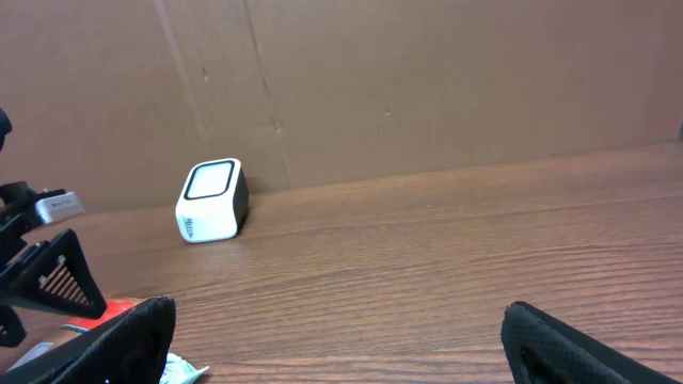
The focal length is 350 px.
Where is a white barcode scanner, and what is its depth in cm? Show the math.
Pixel: (211, 204)
Edge pixels: (176, 205), (247, 196)
Size in pixels = √((247 - 176)² + (205 - 196)²) = 72 px
Real size ≈ 10.9 cm
Depth = focal length · real size / size in pixels = 350 · 10.9 / 72 = 53.0 cm
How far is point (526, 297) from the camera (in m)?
0.327
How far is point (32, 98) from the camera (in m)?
0.625
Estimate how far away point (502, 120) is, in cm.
58.1
